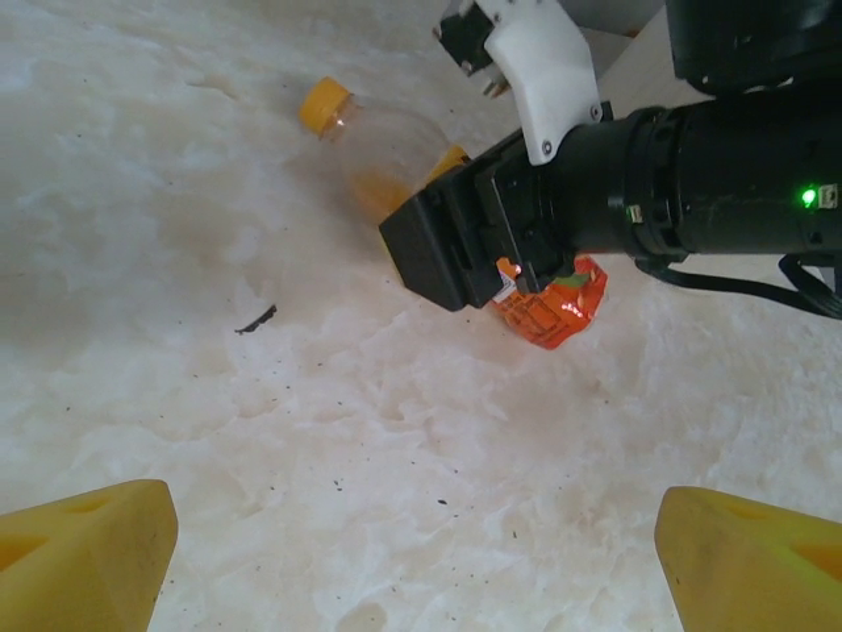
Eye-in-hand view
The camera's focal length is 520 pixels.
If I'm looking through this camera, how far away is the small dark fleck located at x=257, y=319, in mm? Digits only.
270

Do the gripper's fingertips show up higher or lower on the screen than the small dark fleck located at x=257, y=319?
lower

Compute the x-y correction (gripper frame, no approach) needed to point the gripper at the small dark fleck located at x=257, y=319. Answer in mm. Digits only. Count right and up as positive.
(-83, -46)

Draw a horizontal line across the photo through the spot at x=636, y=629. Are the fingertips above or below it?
above

